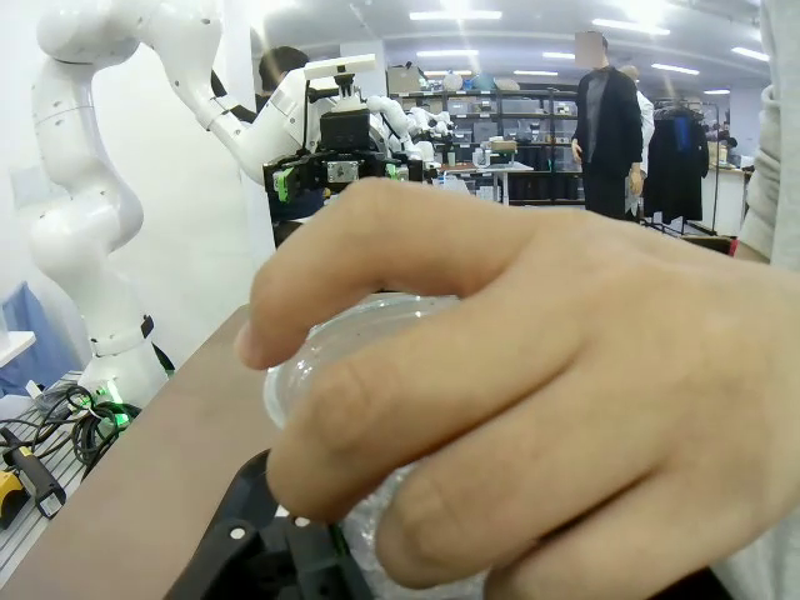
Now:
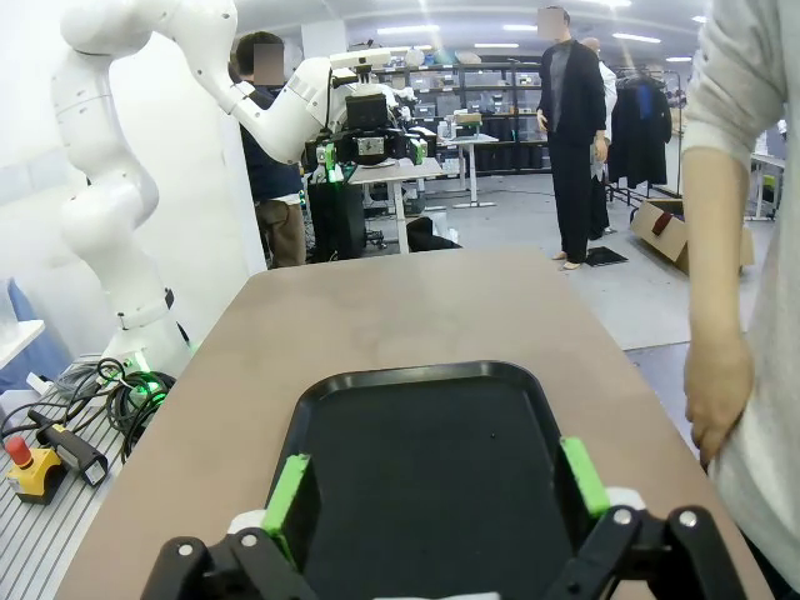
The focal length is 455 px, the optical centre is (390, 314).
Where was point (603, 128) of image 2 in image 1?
[639, 160]
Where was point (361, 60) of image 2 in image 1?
[340, 69]
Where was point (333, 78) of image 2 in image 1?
[310, 90]
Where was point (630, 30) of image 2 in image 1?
[670, 61]
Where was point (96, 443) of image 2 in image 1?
[60, 473]
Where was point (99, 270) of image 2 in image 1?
[70, 293]
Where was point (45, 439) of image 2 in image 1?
[12, 460]
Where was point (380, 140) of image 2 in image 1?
[354, 165]
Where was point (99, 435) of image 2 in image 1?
[64, 465]
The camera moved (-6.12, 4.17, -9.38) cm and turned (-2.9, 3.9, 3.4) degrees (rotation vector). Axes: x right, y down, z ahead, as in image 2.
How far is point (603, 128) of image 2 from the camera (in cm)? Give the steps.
Match in image 1: (639, 160)
Lens distortion: too large to triangulate
Depth by eye ≈ 271.9 cm
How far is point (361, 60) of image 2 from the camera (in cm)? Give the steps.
Match in image 1: (340, 69)
Lens distortion: too large to triangulate
Depth by eye ≈ 54.2 cm
